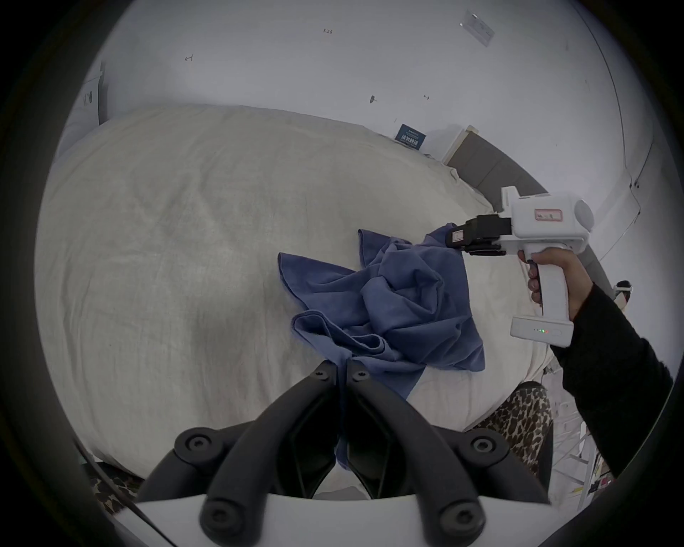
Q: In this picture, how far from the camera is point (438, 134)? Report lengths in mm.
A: 944
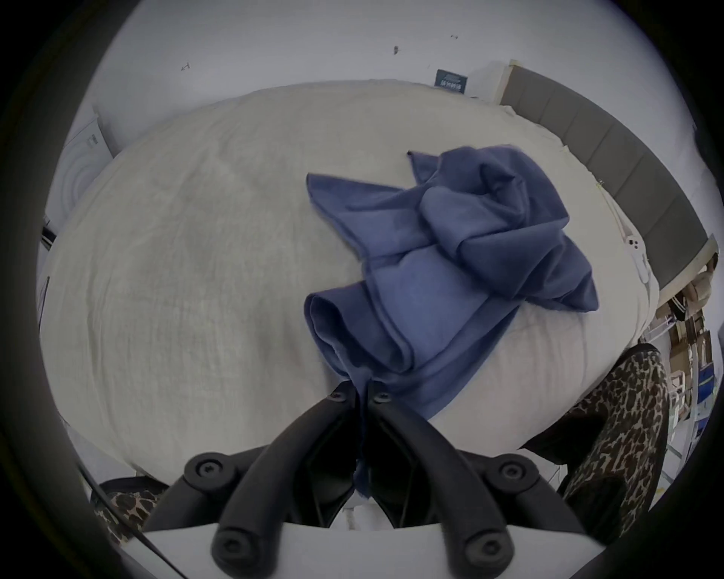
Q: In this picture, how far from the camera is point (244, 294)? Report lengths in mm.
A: 145
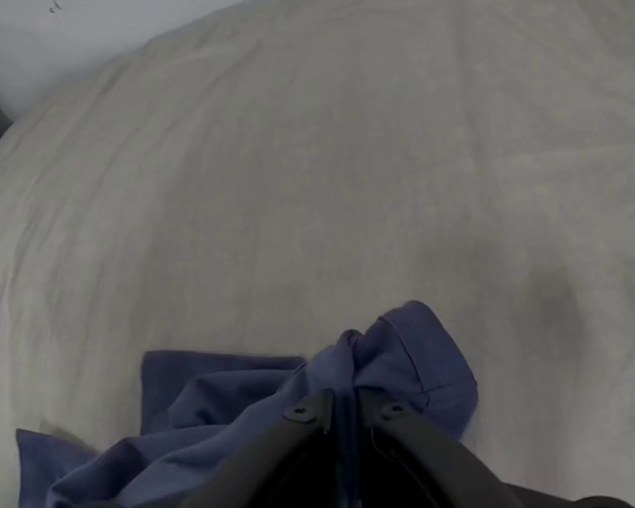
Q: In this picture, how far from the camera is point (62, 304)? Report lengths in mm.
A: 259
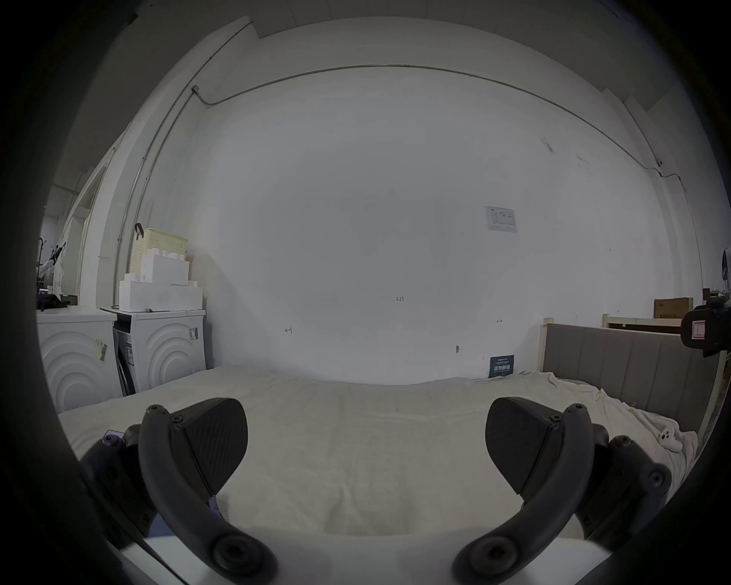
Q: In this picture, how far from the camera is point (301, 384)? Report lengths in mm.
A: 1012
